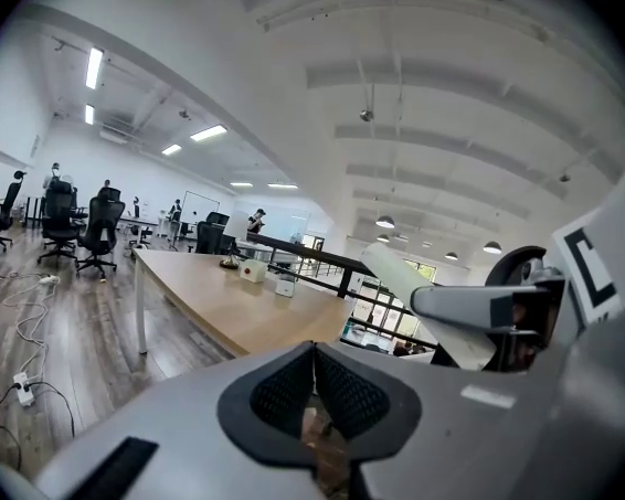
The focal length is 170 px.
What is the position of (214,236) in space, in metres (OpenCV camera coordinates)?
(-1.141, -0.167, 1.776)

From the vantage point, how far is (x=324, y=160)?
132.97 inches

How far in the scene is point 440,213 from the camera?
14.236 feet

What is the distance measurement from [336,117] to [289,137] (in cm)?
133.2

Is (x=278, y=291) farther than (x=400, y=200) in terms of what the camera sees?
No

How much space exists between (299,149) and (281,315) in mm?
2808

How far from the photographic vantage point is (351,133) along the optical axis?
3.119m

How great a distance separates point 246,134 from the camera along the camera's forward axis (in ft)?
5.684

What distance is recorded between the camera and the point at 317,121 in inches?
106.29

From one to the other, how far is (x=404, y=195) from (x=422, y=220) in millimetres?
1157

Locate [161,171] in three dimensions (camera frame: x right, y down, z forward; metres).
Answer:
(-4.820, -2.630, 3.996)

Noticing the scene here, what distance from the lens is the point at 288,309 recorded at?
645 mm

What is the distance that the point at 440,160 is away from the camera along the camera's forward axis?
2.876 metres

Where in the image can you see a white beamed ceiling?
(449, 102)

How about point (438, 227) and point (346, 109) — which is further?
point (438, 227)

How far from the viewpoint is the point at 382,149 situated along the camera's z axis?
10.834 ft

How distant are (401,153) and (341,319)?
3.974 metres
